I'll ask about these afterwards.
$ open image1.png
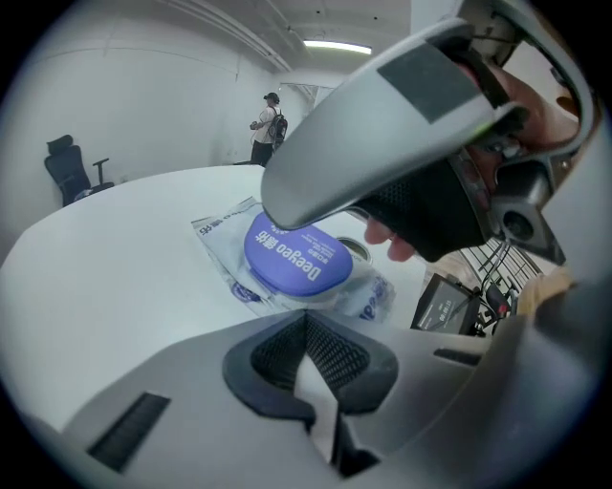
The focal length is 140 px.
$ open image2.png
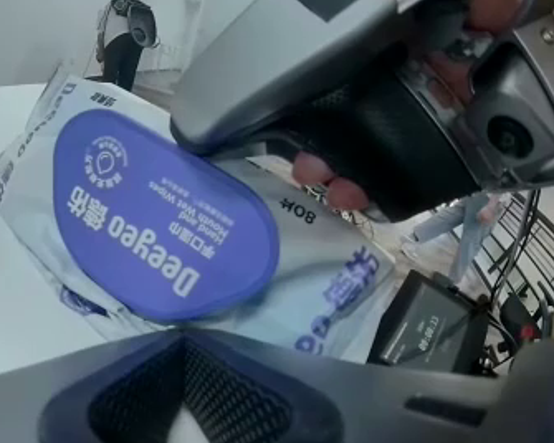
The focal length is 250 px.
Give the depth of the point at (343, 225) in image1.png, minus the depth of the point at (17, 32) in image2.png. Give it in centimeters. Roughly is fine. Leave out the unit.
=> -91
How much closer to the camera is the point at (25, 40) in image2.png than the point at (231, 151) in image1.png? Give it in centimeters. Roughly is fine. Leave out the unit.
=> 146
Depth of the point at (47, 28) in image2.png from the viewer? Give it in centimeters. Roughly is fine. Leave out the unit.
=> 154
